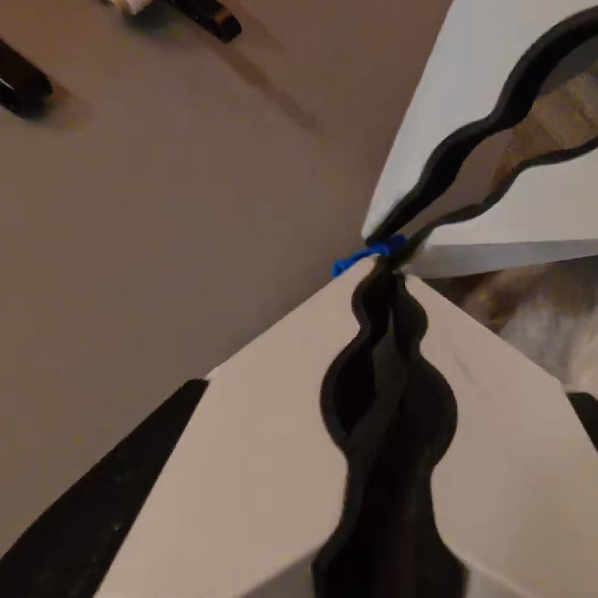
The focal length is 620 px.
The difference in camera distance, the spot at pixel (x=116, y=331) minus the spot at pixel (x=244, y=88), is -4.1 centimetres.
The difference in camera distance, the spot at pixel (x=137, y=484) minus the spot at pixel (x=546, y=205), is -3.5 centimetres.
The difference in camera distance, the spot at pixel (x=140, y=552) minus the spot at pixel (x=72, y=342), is -5.5 centimetres.
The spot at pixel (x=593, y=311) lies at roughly 13.2 centimetres from the camera.
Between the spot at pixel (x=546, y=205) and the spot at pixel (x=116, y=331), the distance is 9.0 centimetres.
